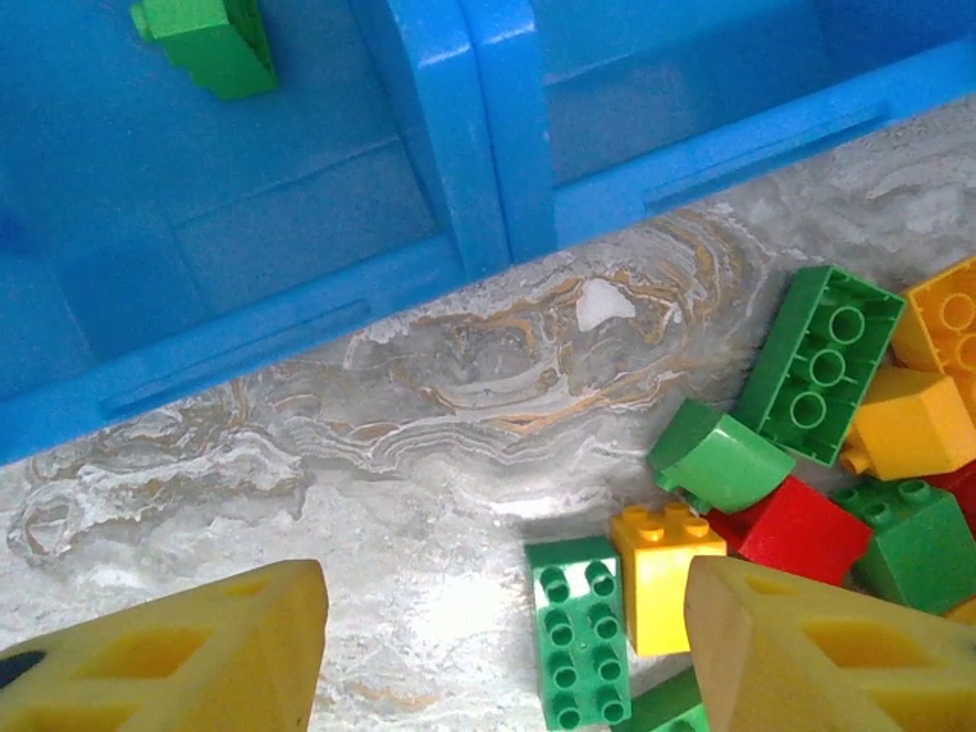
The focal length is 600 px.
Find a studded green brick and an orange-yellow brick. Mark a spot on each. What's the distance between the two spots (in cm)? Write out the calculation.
Studded green brick: at (917, 565), depth ≈ 20.7 cm
Orange-yellow brick: at (656, 542), depth ≈ 20.0 cm
Offset in the image plane ≈ 9.5 cm
Depth offset = 20.7 − 20.0 = 0.7 cm
Distance = √(offset in the image plane² + depth offset²) = √(9.5² + 0.7²) = 9.5 cm
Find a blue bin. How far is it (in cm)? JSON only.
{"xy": [191, 237], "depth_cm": 20.0}
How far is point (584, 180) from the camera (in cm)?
15.8
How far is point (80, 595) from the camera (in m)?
0.213
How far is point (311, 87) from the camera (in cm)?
19.8
